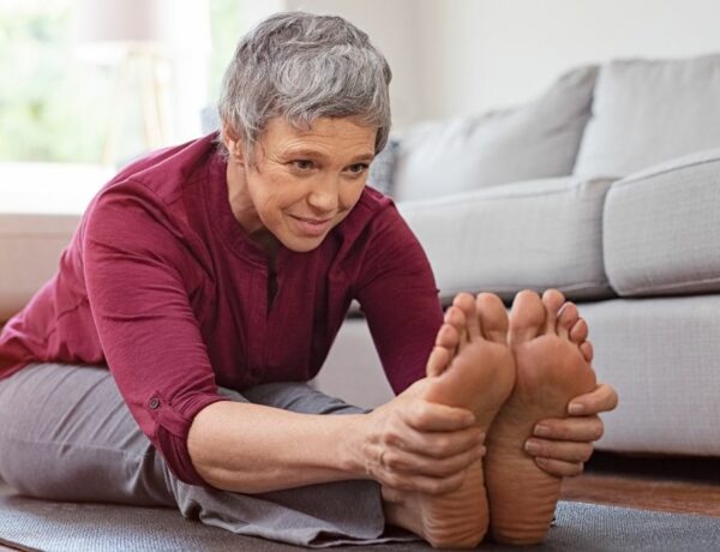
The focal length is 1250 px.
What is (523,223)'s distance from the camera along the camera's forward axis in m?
2.35

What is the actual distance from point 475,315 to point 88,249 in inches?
23.2

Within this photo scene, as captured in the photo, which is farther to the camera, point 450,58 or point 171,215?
point 450,58

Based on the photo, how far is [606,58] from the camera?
12.2 feet

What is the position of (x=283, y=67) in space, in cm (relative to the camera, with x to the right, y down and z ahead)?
(-9, -25, 148)

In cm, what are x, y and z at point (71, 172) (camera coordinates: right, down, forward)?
(-106, -38, 457)

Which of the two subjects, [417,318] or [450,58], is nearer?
[417,318]

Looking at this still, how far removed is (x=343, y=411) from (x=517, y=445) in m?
0.35

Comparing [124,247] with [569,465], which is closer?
[569,465]

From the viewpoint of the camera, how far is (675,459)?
2.31 metres

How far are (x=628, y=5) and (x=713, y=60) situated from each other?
2.71 feet

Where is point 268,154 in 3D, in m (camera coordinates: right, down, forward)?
(-0.11, -0.15, 1.50)

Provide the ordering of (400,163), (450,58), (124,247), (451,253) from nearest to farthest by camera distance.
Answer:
(124,247), (451,253), (400,163), (450,58)

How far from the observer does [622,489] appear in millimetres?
1975

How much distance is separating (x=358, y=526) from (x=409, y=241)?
0.46 m

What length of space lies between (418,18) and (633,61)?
145 centimetres

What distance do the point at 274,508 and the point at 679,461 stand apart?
3.39 ft

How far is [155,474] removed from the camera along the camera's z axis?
170 centimetres

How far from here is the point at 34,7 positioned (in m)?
4.51

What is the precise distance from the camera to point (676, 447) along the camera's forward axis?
199 cm

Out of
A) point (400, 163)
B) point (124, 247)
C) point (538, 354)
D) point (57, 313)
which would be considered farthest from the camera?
point (400, 163)

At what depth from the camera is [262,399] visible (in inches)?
69.5

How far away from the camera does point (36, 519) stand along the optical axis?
1.78 meters
